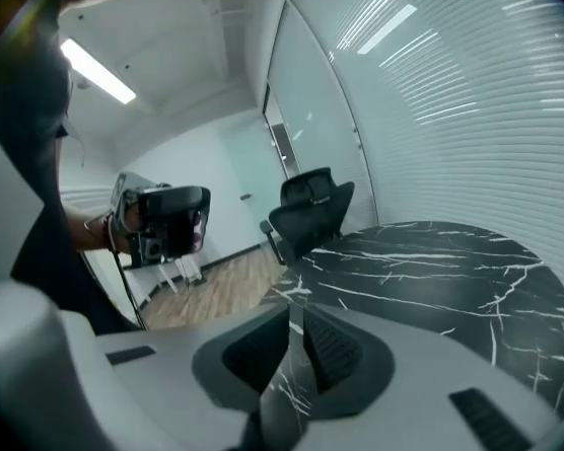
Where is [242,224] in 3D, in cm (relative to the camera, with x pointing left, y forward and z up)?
(67.5, 260.9, 1.9)

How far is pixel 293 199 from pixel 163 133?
3030 mm

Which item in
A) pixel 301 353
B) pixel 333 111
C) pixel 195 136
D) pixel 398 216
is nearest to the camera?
pixel 301 353

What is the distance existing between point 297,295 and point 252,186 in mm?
2388

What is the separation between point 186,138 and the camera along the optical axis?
224.8 cm

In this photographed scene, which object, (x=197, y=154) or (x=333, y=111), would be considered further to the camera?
(x=197, y=154)

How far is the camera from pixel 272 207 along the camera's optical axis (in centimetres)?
266.6

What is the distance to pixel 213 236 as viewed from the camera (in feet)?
8.349

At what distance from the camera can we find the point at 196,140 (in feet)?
7.498

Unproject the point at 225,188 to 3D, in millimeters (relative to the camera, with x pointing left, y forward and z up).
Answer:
(950, 2478, 633)

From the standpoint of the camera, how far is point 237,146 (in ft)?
7.959

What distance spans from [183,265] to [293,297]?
2766 mm

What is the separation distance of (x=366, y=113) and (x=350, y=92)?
16.1 cm

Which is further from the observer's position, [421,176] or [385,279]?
[421,176]

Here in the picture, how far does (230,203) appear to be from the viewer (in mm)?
2525

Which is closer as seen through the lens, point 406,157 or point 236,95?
point 406,157

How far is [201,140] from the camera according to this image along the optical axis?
2303 millimetres

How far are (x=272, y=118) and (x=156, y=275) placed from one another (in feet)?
12.149

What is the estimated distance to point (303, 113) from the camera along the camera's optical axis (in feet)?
3.754

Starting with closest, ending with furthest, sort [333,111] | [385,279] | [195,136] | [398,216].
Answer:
1. [385,279]
2. [398,216]
3. [333,111]
4. [195,136]

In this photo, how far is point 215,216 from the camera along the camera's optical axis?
98.69 inches

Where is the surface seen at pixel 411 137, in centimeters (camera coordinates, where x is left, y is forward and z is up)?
(-51.5, 44.8, 36.0)

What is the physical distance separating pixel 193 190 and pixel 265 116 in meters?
2.986
